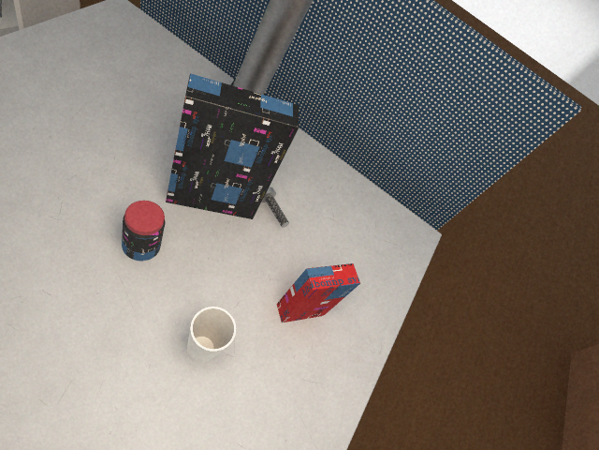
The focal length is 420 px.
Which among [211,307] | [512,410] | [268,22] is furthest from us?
[512,410]

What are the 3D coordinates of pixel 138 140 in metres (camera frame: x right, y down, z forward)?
(-0.344, -0.181, 0.895)

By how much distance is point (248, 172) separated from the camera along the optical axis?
0.765m

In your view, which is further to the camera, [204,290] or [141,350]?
[204,290]

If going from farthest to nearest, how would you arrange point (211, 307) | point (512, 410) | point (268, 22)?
point (512, 410)
point (268, 22)
point (211, 307)

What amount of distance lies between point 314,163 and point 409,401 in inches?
48.77

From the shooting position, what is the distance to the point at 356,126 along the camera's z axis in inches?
43.93

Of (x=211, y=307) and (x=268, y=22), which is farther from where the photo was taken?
(x=268, y=22)

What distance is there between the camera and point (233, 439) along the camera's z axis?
0.658 meters

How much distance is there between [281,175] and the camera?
3.241 feet

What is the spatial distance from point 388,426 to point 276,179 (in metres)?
1.233

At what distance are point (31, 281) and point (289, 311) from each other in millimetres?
427

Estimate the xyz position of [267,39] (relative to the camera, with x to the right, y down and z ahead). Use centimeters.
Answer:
(-5.9, -33.7, 76.0)

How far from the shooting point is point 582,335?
93.79 inches

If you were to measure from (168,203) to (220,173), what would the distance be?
14.8 cm

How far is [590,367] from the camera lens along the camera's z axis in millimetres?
2094

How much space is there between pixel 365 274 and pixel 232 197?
0.337 metres

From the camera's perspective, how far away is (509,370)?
2058 mm

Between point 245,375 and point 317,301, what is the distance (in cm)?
17.6

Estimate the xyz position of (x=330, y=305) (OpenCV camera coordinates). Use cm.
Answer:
(5.8, 14.9, 77.6)

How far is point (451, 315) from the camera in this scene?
6.924 feet

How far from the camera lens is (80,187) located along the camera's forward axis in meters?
0.789

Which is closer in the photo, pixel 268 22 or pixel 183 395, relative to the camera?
pixel 183 395
